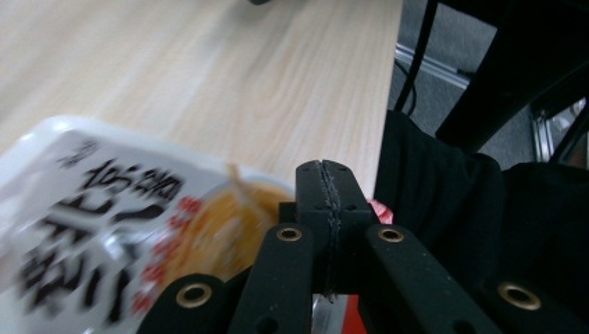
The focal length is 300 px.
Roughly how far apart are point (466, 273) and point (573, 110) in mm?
1659

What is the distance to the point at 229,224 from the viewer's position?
0.115m

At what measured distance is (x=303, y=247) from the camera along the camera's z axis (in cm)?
6.5

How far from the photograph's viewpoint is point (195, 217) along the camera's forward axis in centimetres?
11.4

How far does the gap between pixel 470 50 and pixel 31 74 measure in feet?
5.413

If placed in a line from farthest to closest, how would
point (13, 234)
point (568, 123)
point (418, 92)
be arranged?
1. point (568, 123)
2. point (418, 92)
3. point (13, 234)

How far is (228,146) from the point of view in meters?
0.151

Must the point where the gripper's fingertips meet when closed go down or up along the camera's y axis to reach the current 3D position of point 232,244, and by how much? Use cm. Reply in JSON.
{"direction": "down", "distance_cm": 2.1}

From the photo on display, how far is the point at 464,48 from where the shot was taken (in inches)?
55.17

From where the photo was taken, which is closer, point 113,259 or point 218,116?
point 113,259

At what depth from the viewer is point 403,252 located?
64mm

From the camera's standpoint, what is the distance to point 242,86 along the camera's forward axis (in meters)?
0.170

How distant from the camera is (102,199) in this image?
0.360 feet

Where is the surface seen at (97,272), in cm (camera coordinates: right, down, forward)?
(-6.6, 3.5, 10.0)

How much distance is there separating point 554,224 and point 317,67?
0.218 m

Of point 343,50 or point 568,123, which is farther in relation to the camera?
point 568,123

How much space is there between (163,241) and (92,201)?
31 mm

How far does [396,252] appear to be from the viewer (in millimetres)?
64

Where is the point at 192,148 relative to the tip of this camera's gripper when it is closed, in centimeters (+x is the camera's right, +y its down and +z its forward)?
(-5.9, -1.7, 3.3)

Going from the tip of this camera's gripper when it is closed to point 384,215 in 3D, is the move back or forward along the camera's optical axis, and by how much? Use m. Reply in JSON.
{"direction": "forward", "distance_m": 0.020}

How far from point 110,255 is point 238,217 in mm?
45

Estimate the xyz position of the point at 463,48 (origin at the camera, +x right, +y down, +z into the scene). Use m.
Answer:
(0.787, -0.556, 1.398)

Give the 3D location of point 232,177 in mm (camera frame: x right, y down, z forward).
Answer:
(-27, 4, 134)

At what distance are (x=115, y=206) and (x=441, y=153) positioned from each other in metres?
0.259

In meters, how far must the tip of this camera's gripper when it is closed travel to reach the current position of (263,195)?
0.030

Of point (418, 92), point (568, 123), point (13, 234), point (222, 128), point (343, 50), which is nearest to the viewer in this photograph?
point (13, 234)

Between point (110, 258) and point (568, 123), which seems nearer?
point (110, 258)
